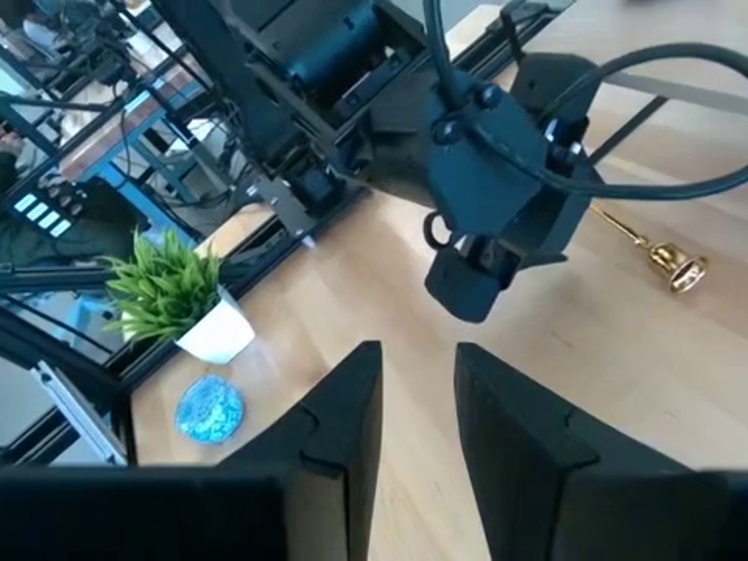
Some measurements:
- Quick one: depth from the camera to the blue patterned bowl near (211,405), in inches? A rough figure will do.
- 19 in from the camera.
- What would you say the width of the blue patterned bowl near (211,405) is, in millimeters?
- Maybe 64 mm.
